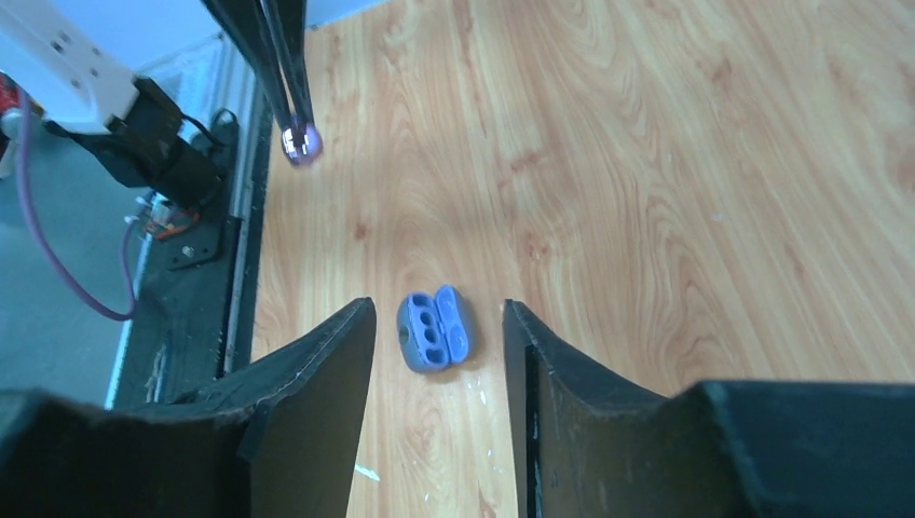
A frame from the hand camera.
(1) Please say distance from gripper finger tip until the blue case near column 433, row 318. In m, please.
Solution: About 0.214 m
